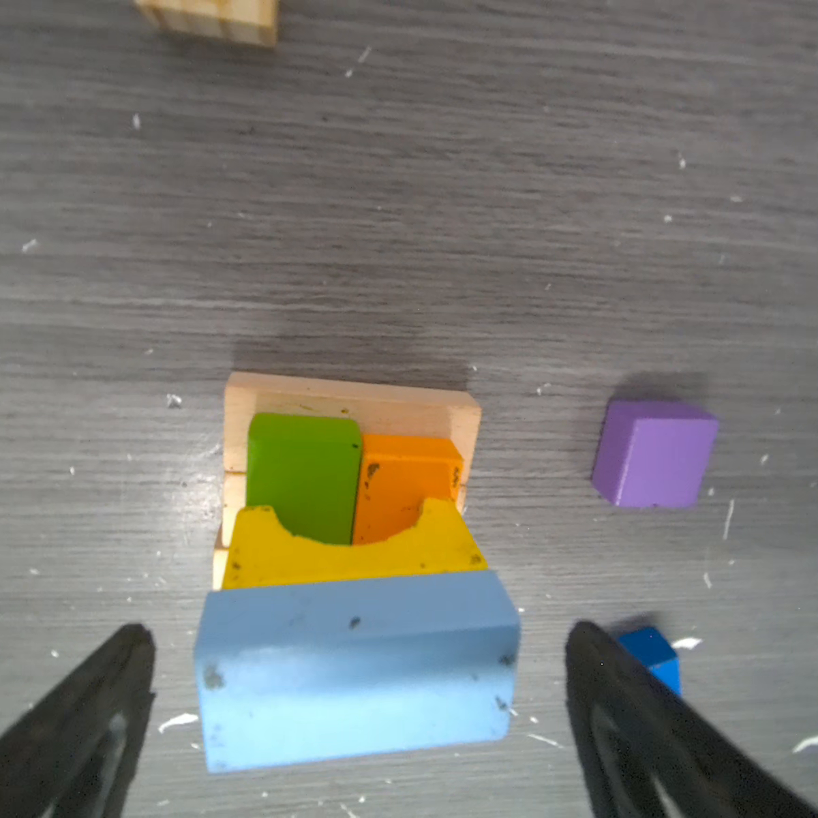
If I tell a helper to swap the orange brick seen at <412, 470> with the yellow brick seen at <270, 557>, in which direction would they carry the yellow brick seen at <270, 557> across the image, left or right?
Right
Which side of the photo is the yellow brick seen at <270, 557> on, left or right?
Left
